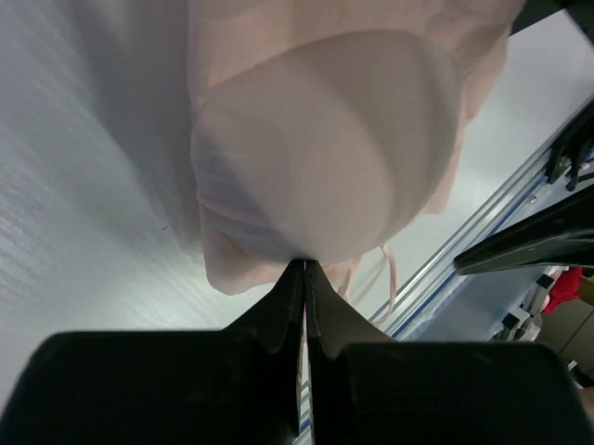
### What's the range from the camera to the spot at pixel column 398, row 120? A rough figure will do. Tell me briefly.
115 mm or so.

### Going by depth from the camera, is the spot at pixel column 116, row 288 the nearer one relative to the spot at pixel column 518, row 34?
Yes.

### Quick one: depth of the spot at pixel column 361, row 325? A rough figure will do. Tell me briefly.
Approximately 83 mm.

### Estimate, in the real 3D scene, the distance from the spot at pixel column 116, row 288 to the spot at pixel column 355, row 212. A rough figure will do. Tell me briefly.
approx 94 mm

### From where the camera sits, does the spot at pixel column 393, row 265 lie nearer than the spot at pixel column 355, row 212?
No.

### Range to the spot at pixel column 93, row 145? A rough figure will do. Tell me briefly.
106 mm, roughly.

